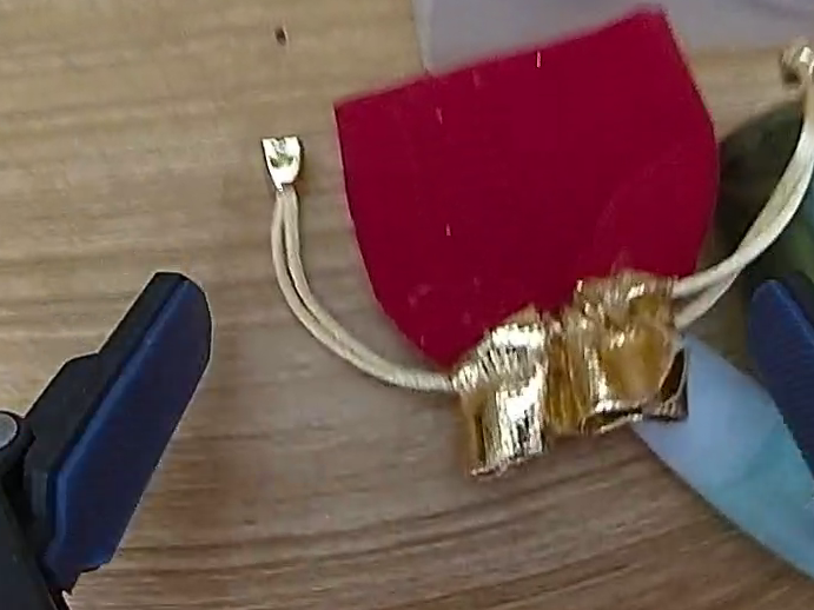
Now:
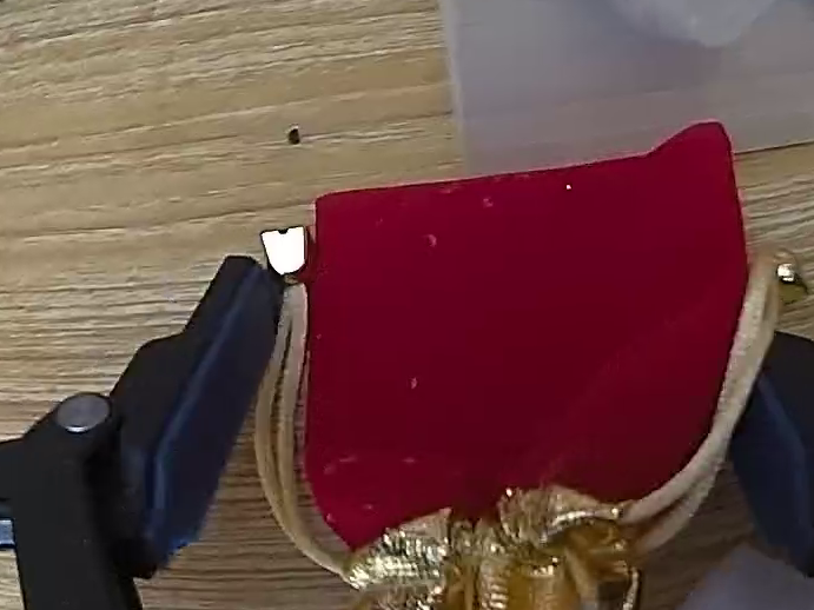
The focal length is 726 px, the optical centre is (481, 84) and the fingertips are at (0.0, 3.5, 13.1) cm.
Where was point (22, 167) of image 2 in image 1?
[33, 60]
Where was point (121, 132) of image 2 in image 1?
[127, 32]
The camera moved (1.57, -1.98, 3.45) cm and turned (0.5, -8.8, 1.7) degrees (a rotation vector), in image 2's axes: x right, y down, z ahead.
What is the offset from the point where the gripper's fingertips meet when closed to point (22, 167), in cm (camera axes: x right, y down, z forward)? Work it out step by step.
Same point in image 1: (33, 60)
Lens distortion: large, but it has little effect on this depth
Without the rotation = (33, 60) rotated by (-0.5, 8.8, -1.7) degrees = (174, 79)
Parallax in x = 174 - 22 = 152 px
Pixels from centre = 174 - 481 = -307 px
Depth = (focal length * move right - pixels from centre * move ahead) / parallax = (726 * 1.57 - (-307) * 3.45) / 152 = (1139.82 - (-1059.15)) / 152 = 2198.97 / 152 = 14.5 cm
Right of the camera ≈ -10.8 cm
Down from the camera ≈ 2.0 cm
Offset = (right, down, depth) - fingertips = (-10.8, 2.0, 14.5) - (0.0, 3.5, 13.1) = (-10.8, -1.5, 1.4) cm
Between the fingers? no
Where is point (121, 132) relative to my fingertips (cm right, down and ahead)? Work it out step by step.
Same point in image 1: (127, 32)
Lens distortion: large, but it has little effect on this depth
Without the rotation = (127, 32) rotated by (-0.5, 8.8, -1.7) degrees = (255, 50)
Parallax in x = 255 - 121 = 134 px
Pixels from centre = 255 - 481 = -226 px
Depth = (focal length * move right - pixels from centre * move ahead) / parallax = (726 * 1.57 - (-226) * 3.45) / 134 = (1139.82 - (-779.7)) / 134 = 1919.52 / 134 = 14.3 cm
Right of the camera ≈ -7.8 cm
Down from the camera ≈ 1.0 cm
Offset = (right, down, depth) - fingertips = (-7.8, 1.0, 14.3) - (0.0, 3.5, 13.1) = (-7.8, -2.5, 1.2) cm
Between the fingers? no
